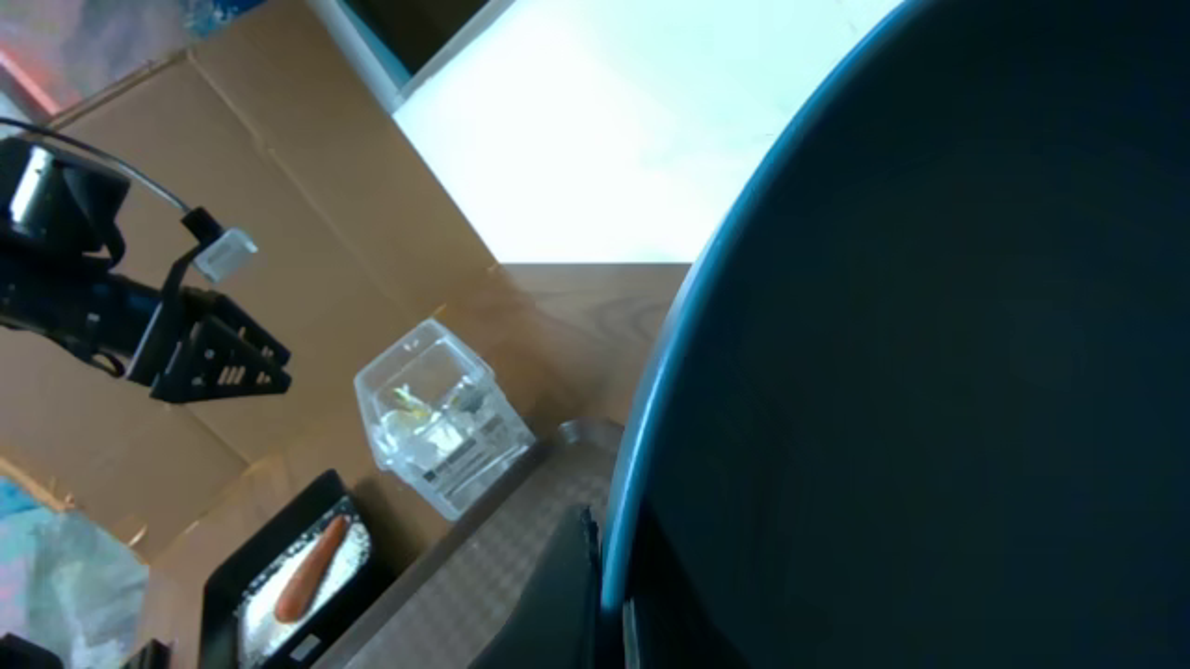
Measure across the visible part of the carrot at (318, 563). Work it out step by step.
True size ≈ 12.1 cm
Edges: (280, 622), (347, 521)
Size in pixels = √((347 − 280)² + (622 − 521)²) = 121 px
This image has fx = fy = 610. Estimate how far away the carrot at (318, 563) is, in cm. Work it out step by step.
Distance = focal length × true size / size in pixels = 610 × 12.1 / 121 = 61.0 cm
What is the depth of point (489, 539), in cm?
52.4
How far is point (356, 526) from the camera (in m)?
0.676
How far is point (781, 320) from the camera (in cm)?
10.6
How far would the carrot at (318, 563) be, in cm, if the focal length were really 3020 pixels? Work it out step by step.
Distance = focal length × true size / size in pixels = 3020 × 12.1 / 121 = 302.0 cm
